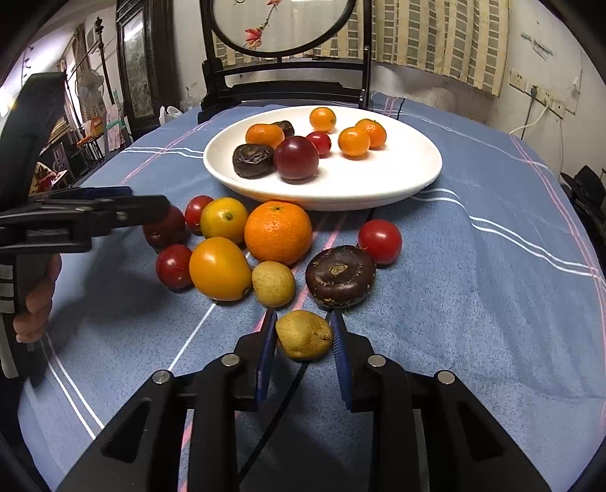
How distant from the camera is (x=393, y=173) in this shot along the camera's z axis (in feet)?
0.722

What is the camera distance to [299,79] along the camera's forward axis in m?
0.917

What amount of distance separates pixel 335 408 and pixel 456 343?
82 mm

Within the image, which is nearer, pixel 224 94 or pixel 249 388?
pixel 249 388

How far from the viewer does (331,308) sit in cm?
13.8

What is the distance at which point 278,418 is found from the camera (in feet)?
0.322

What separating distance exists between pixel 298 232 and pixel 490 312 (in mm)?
145

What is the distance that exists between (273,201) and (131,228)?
6.50 inches

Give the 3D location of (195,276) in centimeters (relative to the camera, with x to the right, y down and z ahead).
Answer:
(-6.5, 1.1, 12.9)

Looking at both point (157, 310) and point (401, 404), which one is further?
point (157, 310)

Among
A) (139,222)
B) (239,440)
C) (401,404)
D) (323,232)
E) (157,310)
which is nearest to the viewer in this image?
(401,404)

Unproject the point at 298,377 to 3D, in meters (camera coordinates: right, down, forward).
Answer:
(-0.003, 0.064, 0.113)

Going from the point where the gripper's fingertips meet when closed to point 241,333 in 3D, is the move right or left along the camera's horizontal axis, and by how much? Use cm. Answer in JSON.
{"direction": "left", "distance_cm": 3.8}

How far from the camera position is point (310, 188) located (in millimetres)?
204

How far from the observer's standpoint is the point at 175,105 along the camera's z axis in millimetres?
1147

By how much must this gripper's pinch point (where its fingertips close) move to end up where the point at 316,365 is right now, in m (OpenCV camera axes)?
(0.005, 0.022, -0.012)

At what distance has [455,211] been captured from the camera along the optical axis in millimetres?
177

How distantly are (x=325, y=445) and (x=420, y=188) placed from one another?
0.590ft

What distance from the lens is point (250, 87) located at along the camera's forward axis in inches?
15.61

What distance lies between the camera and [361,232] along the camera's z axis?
152 mm

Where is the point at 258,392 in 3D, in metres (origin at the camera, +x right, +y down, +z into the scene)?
(-0.015, 0.044, 0.065)

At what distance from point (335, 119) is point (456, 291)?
0.264 meters

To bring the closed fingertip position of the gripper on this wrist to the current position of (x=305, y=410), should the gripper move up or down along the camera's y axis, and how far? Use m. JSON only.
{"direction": "down", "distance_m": 0.042}

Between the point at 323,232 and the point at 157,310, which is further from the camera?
the point at 323,232

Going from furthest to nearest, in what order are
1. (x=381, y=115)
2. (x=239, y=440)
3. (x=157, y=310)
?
1. (x=381, y=115)
2. (x=157, y=310)
3. (x=239, y=440)

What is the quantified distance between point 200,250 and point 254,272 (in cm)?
3.5

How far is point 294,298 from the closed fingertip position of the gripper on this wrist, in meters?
0.020
